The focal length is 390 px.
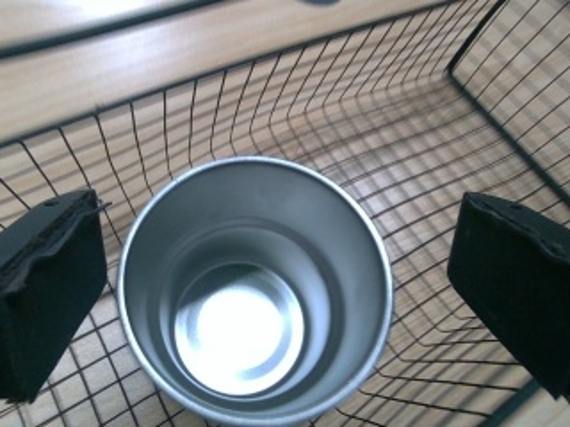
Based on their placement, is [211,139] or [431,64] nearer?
[211,139]

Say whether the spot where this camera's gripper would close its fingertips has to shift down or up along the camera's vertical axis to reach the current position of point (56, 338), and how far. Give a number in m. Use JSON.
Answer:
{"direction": "down", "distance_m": 0.029}

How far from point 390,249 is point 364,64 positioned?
0.141 m

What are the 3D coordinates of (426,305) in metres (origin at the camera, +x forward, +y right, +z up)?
(0.209, 0.074, -0.048)

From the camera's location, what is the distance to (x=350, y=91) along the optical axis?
0.883ft

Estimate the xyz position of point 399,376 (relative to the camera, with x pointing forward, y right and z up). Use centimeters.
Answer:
(19.1, 5.5, -7.9)

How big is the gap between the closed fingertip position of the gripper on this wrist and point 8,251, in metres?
0.064

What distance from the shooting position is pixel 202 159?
22.6 centimetres

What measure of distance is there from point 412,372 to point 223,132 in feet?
0.551

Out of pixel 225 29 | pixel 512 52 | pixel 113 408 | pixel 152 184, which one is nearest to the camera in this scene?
pixel 113 408

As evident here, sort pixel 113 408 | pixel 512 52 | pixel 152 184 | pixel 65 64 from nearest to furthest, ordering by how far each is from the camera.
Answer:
1. pixel 113 408
2. pixel 152 184
3. pixel 65 64
4. pixel 512 52

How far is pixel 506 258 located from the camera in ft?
0.266

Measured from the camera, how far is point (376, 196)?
0.233 meters

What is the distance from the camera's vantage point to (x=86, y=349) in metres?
0.168

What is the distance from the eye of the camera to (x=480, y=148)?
0.867 feet

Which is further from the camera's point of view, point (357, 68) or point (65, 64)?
point (357, 68)

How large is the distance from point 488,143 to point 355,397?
0.617ft

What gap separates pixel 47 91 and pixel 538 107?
335mm

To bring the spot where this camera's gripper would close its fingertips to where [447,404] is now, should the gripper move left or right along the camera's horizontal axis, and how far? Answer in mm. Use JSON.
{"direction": "right", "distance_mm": 81}

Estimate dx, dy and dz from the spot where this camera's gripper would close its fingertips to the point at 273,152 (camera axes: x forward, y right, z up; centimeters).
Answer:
(12.9, -0.3, 3.3)

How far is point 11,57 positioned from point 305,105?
0.194m

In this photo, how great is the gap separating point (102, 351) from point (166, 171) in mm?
101

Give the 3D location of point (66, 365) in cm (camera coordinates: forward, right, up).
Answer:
(16.4, -9.8, -6.8)

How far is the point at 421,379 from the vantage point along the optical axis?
192 mm

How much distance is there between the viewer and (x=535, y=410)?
0.645 ft

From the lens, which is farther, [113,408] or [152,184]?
[152,184]

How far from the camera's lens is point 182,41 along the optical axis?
0.266m
